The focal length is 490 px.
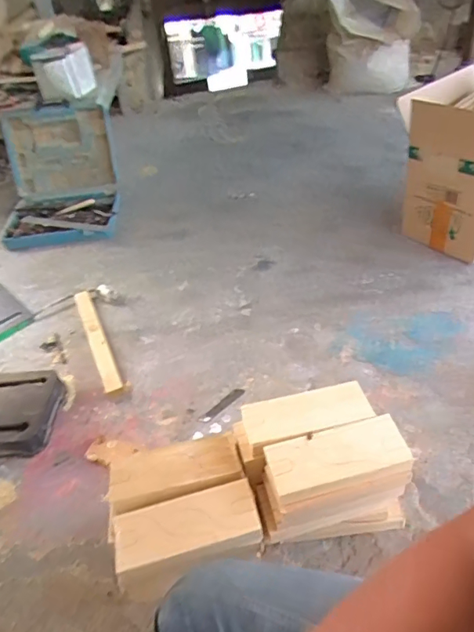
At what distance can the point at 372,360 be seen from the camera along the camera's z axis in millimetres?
950

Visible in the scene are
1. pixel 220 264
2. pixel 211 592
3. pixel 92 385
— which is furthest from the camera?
pixel 220 264

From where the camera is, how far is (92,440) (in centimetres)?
89.1

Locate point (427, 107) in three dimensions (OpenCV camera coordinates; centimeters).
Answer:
(40.0, -43.7, 104.0)

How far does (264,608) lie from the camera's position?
0.464 meters

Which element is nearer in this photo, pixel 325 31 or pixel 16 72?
pixel 16 72

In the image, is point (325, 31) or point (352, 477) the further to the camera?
point (325, 31)

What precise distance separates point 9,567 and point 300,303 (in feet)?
2.460

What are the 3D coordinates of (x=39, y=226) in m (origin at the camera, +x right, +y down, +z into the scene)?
(-0.591, -0.268, 1.479)

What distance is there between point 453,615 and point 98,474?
2.086 feet

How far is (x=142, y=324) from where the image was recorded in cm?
112.6

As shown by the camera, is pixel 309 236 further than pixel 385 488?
Yes

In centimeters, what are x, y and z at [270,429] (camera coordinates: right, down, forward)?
(4.6, 15.5, 67.1)

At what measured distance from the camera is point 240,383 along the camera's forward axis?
0.956 meters

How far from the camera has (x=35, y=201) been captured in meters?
1.662

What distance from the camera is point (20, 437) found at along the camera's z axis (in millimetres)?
859

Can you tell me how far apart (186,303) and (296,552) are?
63.8 centimetres

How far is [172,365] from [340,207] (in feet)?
2.283

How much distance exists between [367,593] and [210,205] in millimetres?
1392

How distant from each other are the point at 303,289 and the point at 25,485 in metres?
0.708

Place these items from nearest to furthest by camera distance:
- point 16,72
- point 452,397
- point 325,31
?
point 452,397, point 16,72, point 325,31

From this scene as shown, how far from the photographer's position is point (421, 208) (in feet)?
3.756

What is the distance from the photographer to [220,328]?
3.553 feet
